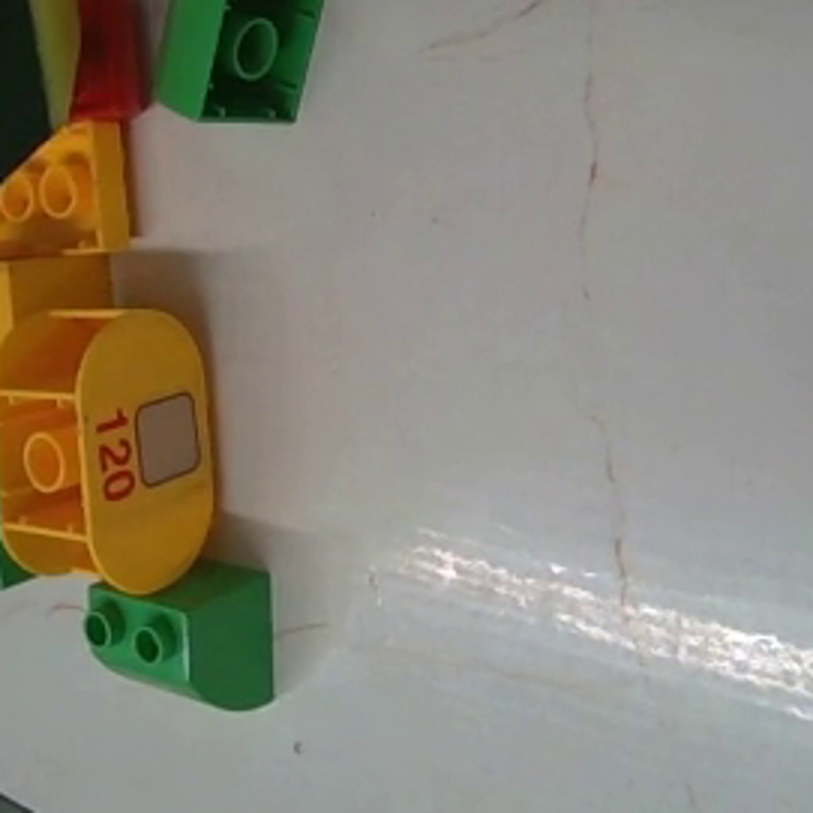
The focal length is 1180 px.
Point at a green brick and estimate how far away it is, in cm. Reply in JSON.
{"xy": [196, 637], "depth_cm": 25.6}
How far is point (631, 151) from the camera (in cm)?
21.8
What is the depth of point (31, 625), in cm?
32.7
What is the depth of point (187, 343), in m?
0.27
